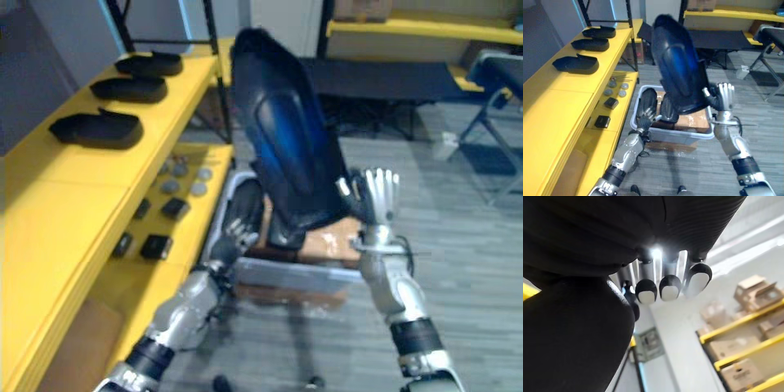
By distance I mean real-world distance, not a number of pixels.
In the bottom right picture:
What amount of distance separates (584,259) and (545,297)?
3.3cm

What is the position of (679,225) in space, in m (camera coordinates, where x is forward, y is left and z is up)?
(0.065, -0.015, 0.039)

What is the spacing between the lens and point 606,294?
0.291 feet

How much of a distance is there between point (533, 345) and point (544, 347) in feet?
0.047

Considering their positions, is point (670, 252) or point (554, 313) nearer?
point (554, 313)

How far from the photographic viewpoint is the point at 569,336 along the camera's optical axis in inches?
2.64

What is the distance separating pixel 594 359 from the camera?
76 mm

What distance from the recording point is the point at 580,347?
0.070 m

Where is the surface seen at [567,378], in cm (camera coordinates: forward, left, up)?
(7.3, 5.0, -4.8)

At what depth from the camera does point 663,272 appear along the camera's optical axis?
123mm

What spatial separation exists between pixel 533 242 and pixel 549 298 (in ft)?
0.099

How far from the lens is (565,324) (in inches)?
2.62

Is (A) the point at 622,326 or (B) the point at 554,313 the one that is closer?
(B) the point at 554,313

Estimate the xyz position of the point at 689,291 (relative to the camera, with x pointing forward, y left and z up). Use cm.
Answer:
(13.2, -4.1, 0.8)

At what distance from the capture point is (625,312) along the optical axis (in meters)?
0.094

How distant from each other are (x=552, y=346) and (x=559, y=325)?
0.043ft

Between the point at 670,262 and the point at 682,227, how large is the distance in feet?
0.133

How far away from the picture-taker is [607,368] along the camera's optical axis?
0.274ft

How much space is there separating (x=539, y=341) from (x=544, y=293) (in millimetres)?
28

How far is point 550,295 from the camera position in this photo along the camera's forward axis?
7.2 centimetres
